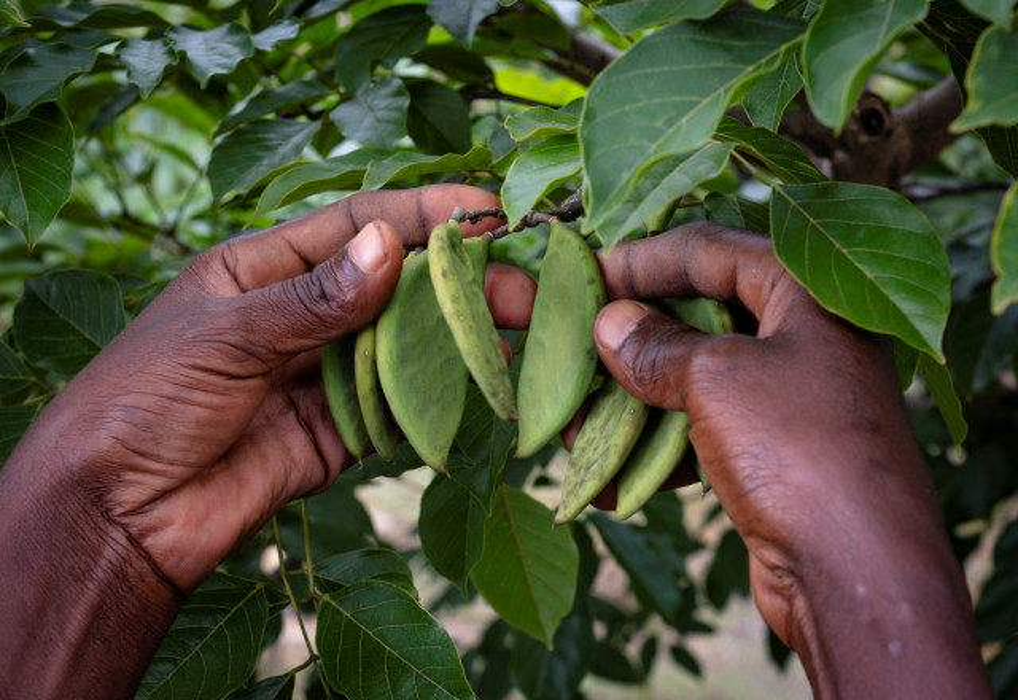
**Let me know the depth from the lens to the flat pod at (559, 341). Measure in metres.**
0.465 metres

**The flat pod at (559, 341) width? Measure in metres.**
0.022 metres

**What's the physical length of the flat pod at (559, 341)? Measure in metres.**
0.071 metres

